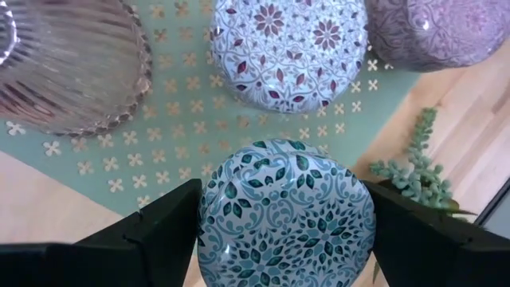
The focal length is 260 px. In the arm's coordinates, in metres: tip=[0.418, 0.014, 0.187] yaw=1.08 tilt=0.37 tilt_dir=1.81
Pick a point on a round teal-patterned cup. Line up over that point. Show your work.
Round teal-patterned cup: pixel (288, 215)
Spot straight below the gripper: (281, 191)
Error right in the picture ≈ -0.009 m (measured in the arm's xy plane; from this camera angle, the point appears right of the landing spot)
Error up in the picture ≈ 0.001 m
Picture right, in the arm's axes = (cos(yaw), sin(yaw)) = (cos(1.08), sin(1.08)) = (0.471, 0.882)
Picture up, in the arm's axes = (-sin(yaw), cos(yaw)) = (-0.882, 0.471)
Move = error right · picture right + error up · picture up = -0.009 · (0.471, 0.882) + 0.001 · (-0.882, 0.471) = (-0.005, -0.007) m
Goal = tip + move = (0.418, 0.014) + (-0.005, -0.007) = (0.413, 0.007) m
Length of the move = √((-0.005)² + (-0.007)²) = 0.009 m
Lined up before moving (within 0.02 m)? 0.009 < 0.02, so yes
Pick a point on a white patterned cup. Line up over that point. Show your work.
White patterned cup: pixel (288, 48)
Spot straight below the gripper: (281, 191)
Error right in the picture ≈ -0.001 m
Error up in the picture ≈ 0.056 m
Picture right, in the arm's axes = (cos(yaw), sin(yaw)) = (cos(1.08), sin(1.08)) = (0.471, 0.882)
Picture up, in the arm's axes = (-sin(yaw), cos(yaw)) = (-0.882, 0.471)
Move = error right · picture right + error up · picture up = -0.001 · (0.471, 0.882) + 0.056 · (-0.882, 0.471) = (-0.050, 0.025) m
Goal = tip + move = (0.418, 0.014) + (-0.050, 0.025) = (0.368, 0.039) m
Length of the move = √((-0.050)² + 0.025²) = 0.056 m
Lined up before moving (within 0.02 m)? 0.056 ≥ 0.02, so no
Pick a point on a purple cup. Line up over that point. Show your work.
Purple cup: pixel (435, 32)
Spot straight below the gripper: (281, 191)
Error right in the picture ≈ 0.060 m
Error up in the picture ≈ 0.065 m
Picture right, in the arm's axes = (cos(yaw), sin(yaw)) = (cos(1.08), sin(1.08)) = (0.471, 0.882)
Picture up, in the arm's axes = (-sin(yaw), cos(yaw)) = (-0.882, 0.471)
Move = error right · picture right + error up · picture up = 0.060 · (0.471, 0.882) + 0.065 · (-0.882, 0.471) = (-0.029, 0.084) m
Goal = tip + move = (0.418, 0.014) + (-0.029, 0.084) = (0.389, 0.098) m
Length of the move = √((-0.029)² + 0.084²) = 0.089 m
Lined up before moving (within 0.02 m)? 0.089 ≥ 0.02, so no
